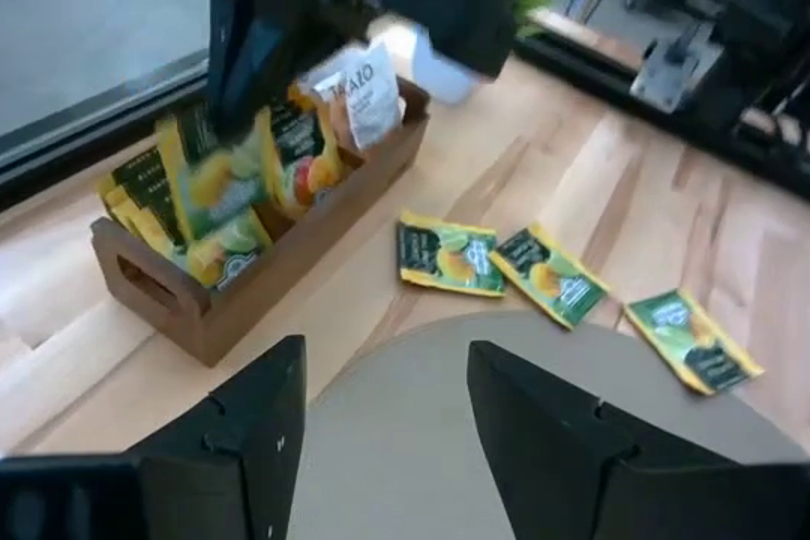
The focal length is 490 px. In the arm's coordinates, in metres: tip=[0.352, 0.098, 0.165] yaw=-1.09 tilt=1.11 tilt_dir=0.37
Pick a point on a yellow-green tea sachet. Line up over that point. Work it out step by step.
Yellow-green tea sachet: at (221, 183)
Spot straight below the gripper: below the picture
Gap right in the picture: about -0.063 m
Gap up in the picture: about 0.147 m
Picture right, in the arm's axes = (cos(yaw), sin(yaw)) = (cos(-1.09), sin(-1.09)) = (0.462, -0.887)
Picture up, in the arm's axes = (-sin(yaw), cos(yaw)) = (0.887, 0.462)
Move = gap right * picture right + gap up * picture up = -0.063 * (0.462, -0.887) + 0.147 * (0.887, 0.462) = (0.101, 0.124) m
Goal = tip + move = (0.352, 0.098) + (0.101, 0.124) = (0.453, 0.222) m
Distance to move = sqrt(0.101^2 + 0.124^2) = 0.160 m
Lined up already (within 0.02 m)? 0.160 >= 0.02, so no
